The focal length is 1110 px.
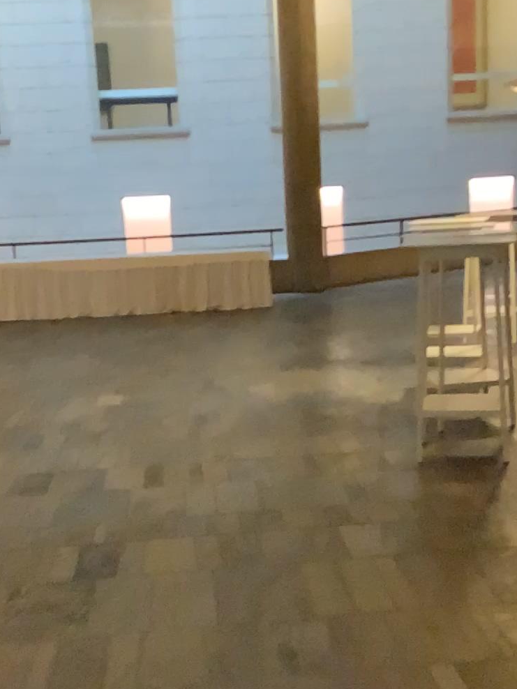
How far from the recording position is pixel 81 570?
4.44 meters

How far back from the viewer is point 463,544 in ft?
14.8

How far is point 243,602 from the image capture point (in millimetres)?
4044

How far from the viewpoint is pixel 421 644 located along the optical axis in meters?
3.59

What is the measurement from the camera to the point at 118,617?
394 cm
